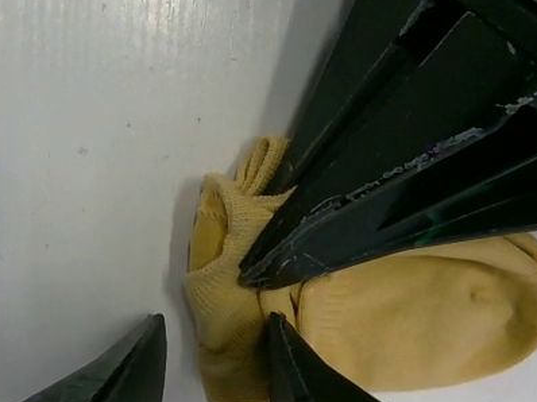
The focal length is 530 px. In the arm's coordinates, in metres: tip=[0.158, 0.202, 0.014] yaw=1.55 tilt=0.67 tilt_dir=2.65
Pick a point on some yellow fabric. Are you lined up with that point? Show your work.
Yellow fabric: pixel (436, 316)
Going straight down, the gripper lands at: (214, 328)
Offset right in the picture ≈ 0.073 m
Offset up in the picture ≈ -0.004 m
Picture right, in the arm's axes = (cos(yaw), sin(yaw)) = (cos(1.55), sin(1.55)) = (0.021, 1.000)
Picture up, in the arm's axes = (-sin(yaw), cos(yaw)) = (-1.000, 0.021)
Move = offset right × picture right + offset up × picture up = 0.073 × (0.021, 1.000) + (-0.004) × (-1.000, 0.021) = (0.006, 0.073) m
New position = tip + move = (0.158, 0.202) + (0.006, 0.073) = (0.164, 0.275) m
Length of the move = √(0.006² + 0.073²) = 0.073 m
Lined up (within 0.02 m)? 0.073 ≥ 0.02, so no
